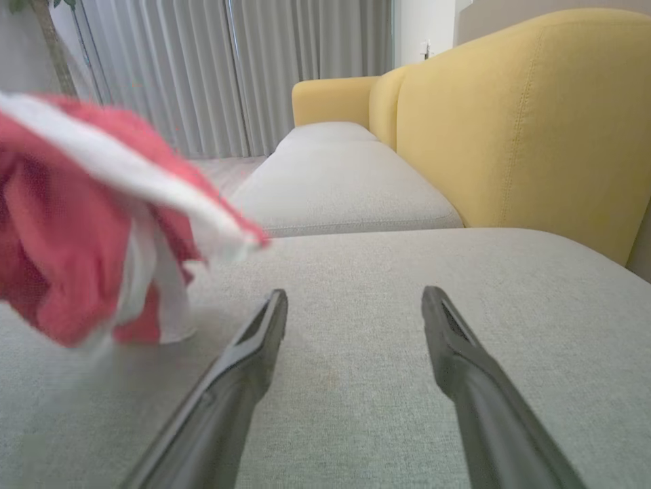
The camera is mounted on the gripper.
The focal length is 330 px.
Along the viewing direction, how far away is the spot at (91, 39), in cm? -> It's 346.9 centimetres away.
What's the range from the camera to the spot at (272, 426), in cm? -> It's 20.5 centimetres away.
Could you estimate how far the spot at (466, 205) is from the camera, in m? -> The spot at (466, 205) sits about 0.709 metres away.
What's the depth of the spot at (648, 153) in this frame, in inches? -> Estimated at 21.0 inches.
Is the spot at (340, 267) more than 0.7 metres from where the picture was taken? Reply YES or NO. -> NO
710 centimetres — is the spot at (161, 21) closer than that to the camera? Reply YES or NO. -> YES
